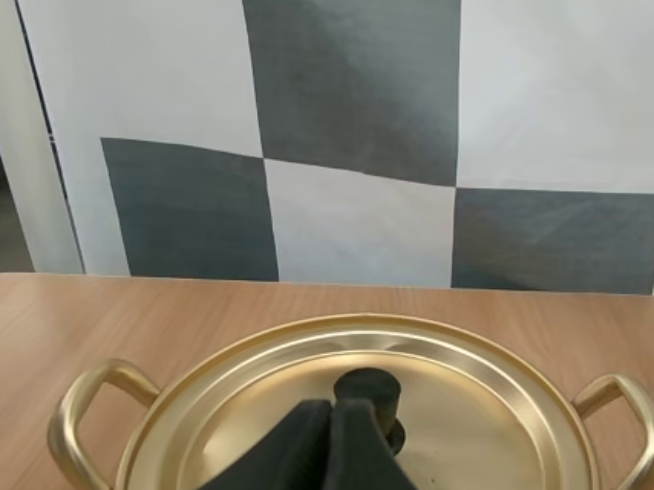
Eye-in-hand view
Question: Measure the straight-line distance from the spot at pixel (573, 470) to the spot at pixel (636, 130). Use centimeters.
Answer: 30.3 centimetres.

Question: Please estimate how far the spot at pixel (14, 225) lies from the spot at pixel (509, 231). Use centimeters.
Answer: 246.0 centimetres.

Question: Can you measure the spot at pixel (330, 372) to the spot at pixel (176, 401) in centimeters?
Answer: 6.8 centimetres.

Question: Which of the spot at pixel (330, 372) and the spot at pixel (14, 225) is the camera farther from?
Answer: The spot at pixel (14, 225).

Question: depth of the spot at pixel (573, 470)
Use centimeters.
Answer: 19.7 centimetres.

